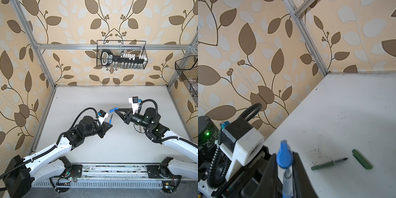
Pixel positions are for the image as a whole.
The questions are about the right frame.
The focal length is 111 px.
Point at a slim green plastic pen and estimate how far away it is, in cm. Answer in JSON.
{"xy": [328, 164], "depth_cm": 35.3}
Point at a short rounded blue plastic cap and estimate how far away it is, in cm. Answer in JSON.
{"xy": [283, 148], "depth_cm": 8.5}
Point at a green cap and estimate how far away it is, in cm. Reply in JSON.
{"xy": [362, 159], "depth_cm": 30.6}
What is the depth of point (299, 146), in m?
0.49
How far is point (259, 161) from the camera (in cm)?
18.7
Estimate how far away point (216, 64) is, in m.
0.59
